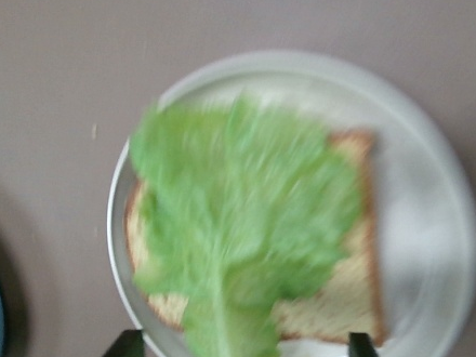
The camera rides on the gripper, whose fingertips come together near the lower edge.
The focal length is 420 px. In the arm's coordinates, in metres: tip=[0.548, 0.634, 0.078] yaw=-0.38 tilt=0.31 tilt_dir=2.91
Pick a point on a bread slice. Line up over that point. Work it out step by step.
Bread slice: at (345, 280)
Going straight down, the gripper lands at: (288, 294)
Error right in the image ≈ 0.027 m
Error up in the image ≈ 0.007 m
Image right, in the arm's axes = (cos(yaw), sin(yaw)) = (cos(-0.38), sin(-0.38)) = (0.929, -0.371)
Image up, in the arm's axes = (-sin(yaw), cos(yaw)) = (0.371, 0.929)
Move = error right * image right + error up * image up = 0.027 * (0.929, -0.371) + 0.007 * (0.371, 0.929) = (0.028, -0.004) m
Goal = tip + move = (0.548, 0.634) + (0.028, -0.004) = (0.576, 0.630) m
Length of the move = sqrt(0.028^2 + (-0.004)^2) = 0.028 m
Lined up already (within 0.02 m)? 0.028 >= 0.02, so no
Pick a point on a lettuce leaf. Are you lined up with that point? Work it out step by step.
Lettuce leaf: at (243, 242)
Going straight down, the gripper lands at: (288, 294)
Error right in the image ≈ -0.013 m
Error up in the image ≈ 0.033 m
Image right, in the arm's axes = (cos(yaw), sin(yaw)) = (cos(-0.38), sin(-0.38)) = (0.929, -0.371)
Image up, in the arm's axes = (-sin(yaw), cos(yaw)) = (0.371, 0.929)
Move = error right * image right + error up * image up = -0.013 * (0.929, -0.371) + 0.033 * (0.371, 0.929) = (0.000, 0.035) m
Goal = tip + move = (0.548, 0.634) + (0.000, 0.035) = (0.548, 0.669) m
Length of the move = sqrt(0.000^2 + 0.035^2) = 0.035 m
Lined up (within 0.02 m)? 0.035 >= 0.02, so no
